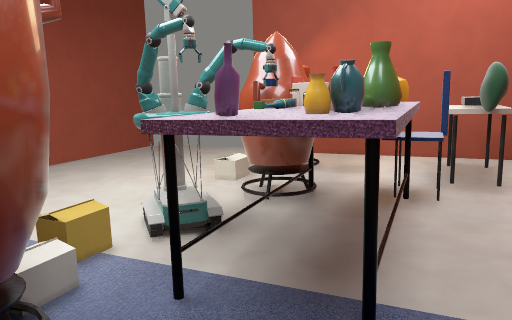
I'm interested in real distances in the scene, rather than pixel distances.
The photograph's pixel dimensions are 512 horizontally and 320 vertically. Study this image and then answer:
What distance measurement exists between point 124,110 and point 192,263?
17.469 feet

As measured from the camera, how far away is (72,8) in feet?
19.15

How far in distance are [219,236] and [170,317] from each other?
96.9 cm

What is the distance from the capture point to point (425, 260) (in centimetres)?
212.9

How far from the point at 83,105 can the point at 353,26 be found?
4224 millimetres

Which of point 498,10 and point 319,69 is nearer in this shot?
point 498,10

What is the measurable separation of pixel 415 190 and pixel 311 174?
970 mm

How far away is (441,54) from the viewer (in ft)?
17.04

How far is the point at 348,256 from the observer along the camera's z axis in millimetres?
2208

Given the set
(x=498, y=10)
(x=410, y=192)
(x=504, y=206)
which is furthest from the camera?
(x=498, y=10)

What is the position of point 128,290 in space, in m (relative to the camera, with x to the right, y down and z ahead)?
(-0.606, 0.620, 1.868)

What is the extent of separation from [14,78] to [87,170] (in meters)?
4.28

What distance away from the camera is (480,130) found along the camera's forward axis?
514.8cm

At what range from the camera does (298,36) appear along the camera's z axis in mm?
5931

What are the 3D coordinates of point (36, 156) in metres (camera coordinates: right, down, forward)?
(-0.710, -0.011, 1.271)

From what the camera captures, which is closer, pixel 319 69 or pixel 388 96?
pixel 388 96

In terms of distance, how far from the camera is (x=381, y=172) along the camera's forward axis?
4.50m

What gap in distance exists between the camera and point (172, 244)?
1728 mm

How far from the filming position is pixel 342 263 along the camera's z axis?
6.954ft

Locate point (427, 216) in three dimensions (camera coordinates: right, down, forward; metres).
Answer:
(1.254, 0.413, 2.875)

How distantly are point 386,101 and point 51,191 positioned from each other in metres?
3.43

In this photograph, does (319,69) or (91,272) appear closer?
(91,272)

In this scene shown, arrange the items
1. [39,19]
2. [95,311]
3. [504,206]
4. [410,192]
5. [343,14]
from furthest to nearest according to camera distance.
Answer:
[343,14] → [410,192] → [504,206] → [95,311] → [39,19]
